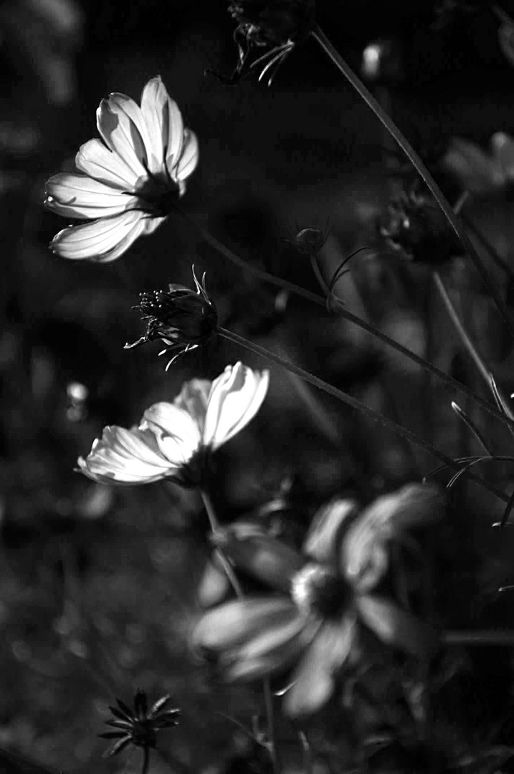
### Which is closer: the point at (x=487, y=171), the flower stem at (x=461, y=327)?
The flower stem at (x=461, y=327)

### Measure how far the point at (x=251, y=635) and the flower stem at (x=461, y=327) are from each other. Answer in m. Round it.
0.12 m

### From this vantage point, how far off is the white cosmos flower at (x=178, y=431), in m? Round it.
0.50 m

### Report the depth value at the point at (x=251, y=635). Answer in m. Round it.
0.49 m

### Tell me the distance between the point at (x=208, y=426) and the white cosmos flower at (x=178, y=431). Answer in m. Round it.
0.01 m

### Tell me if the point at (x=80, y=241) is beyond 0.3 m from the camera.
Yes

### What distance separates the point at (x=208, y=426) from the camera, in m? Round it.
0.50 m

